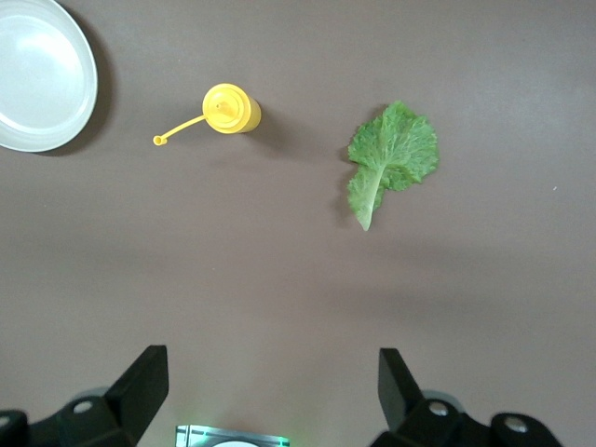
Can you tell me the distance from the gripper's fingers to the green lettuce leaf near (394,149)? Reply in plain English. Straight-line range from the fingertips to the green lettuce leaf near (394,149): 38.6 cm.
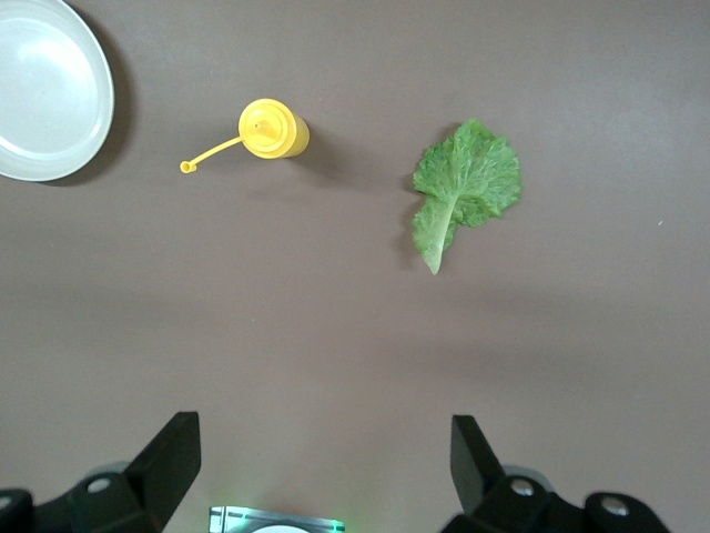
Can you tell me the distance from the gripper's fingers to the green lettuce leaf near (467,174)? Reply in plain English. Straight-line range from the fingertips to the green lettuce leaf near (467,174): 38.5 cm.
